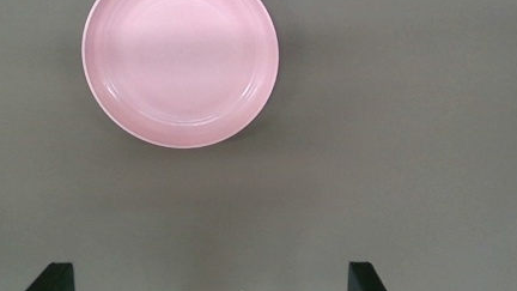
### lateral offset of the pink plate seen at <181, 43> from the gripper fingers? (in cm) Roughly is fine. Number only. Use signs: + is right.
-5

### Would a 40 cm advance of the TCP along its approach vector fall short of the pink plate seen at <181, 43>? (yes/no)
no

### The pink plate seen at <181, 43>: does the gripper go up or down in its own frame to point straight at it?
up

